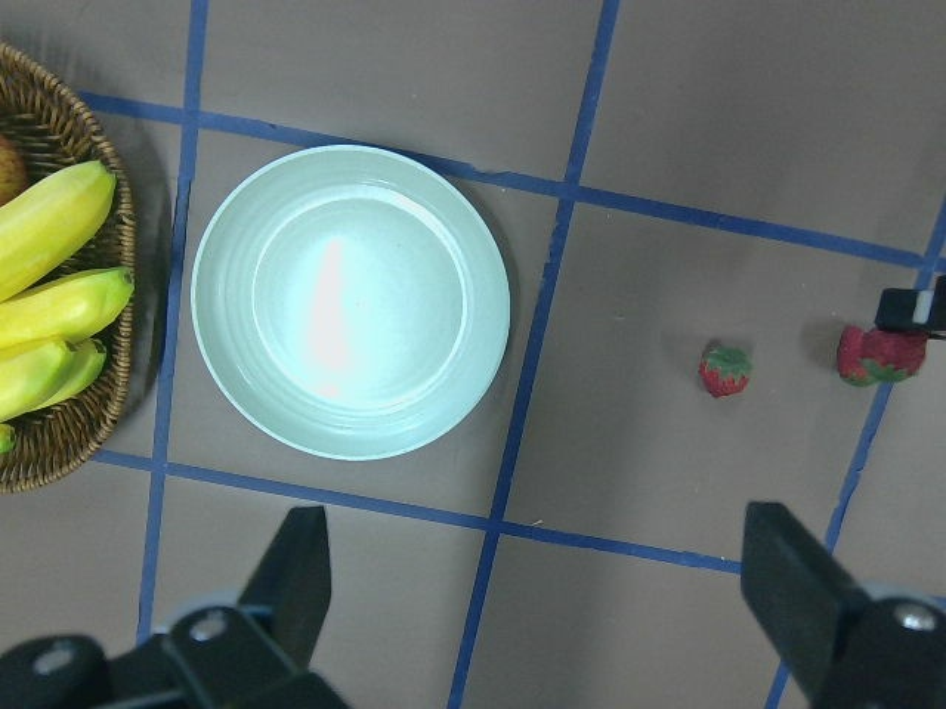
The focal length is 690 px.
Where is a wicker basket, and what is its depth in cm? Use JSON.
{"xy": [53, 129], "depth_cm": 41.3}
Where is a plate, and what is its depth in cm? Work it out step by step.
Location: (349, 287)
Edges: (191, 303), (509, 303)
Apparent span = 509 − 191 = 318 px
True span ≈ 19.6 cm
Distance = focal length × true span / apparent span = 690 × 19.6 / 318 = 42.5 cm
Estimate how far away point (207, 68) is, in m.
0.418
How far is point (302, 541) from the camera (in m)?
0.127
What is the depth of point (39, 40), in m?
0.414
